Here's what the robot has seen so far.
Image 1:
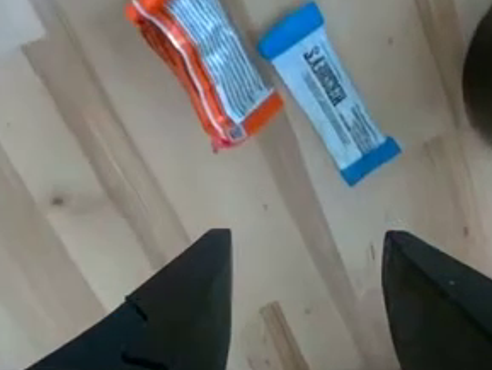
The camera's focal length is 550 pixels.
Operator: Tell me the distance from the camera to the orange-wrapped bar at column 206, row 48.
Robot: 246 millimetres.
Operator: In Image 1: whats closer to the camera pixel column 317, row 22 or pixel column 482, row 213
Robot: Pixel column 317, row 22.
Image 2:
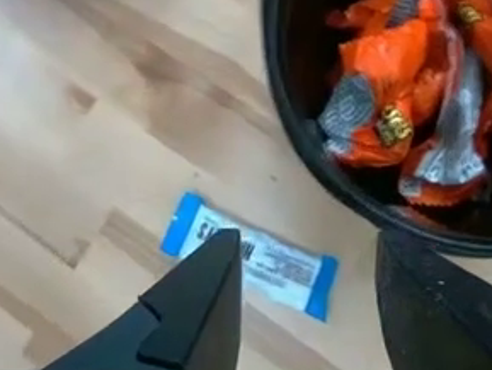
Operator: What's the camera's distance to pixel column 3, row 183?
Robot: 331 millimetres.
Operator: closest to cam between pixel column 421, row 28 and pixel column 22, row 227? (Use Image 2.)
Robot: Pixel column 421, row 28.
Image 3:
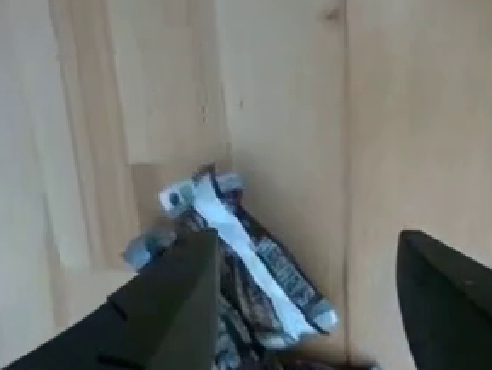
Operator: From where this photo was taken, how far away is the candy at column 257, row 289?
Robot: 192 millimetres.
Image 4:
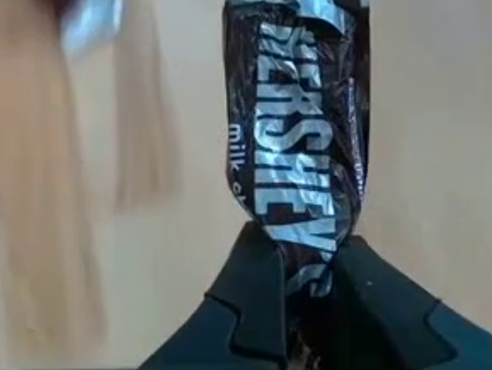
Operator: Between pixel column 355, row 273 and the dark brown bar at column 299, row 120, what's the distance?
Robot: 30 millimetres.
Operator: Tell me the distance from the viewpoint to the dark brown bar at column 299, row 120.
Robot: 100 millimetres.
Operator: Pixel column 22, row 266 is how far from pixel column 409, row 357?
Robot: 212 millimetres.
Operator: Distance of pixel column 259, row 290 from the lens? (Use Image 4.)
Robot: 79 millimetres.
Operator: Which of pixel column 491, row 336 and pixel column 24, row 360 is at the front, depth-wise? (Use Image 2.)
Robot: Pixel column 491, row 336.
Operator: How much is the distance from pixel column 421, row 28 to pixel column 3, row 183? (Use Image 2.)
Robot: 250 millimetres.
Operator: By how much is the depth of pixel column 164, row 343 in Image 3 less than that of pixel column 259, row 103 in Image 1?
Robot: 194 millimetres.
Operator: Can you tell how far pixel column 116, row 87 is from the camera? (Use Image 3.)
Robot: 211 millimetres.
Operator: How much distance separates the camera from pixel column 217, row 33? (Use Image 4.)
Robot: 254 millimetres.
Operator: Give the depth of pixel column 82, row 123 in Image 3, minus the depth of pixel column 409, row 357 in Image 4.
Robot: 160 millimetres.
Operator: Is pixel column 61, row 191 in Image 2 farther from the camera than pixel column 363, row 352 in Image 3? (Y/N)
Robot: Y.
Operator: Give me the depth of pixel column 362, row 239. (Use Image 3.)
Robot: 192 millimetres.
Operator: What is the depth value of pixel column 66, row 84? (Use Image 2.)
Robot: 324 millimetres.
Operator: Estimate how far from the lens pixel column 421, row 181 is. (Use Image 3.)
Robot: 179 millimetres.
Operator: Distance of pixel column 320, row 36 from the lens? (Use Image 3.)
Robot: 177 millimetres.
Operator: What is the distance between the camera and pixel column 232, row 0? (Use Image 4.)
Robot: 101 millimetres.
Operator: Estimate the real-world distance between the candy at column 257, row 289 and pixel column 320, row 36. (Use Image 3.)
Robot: 87 millimetres.
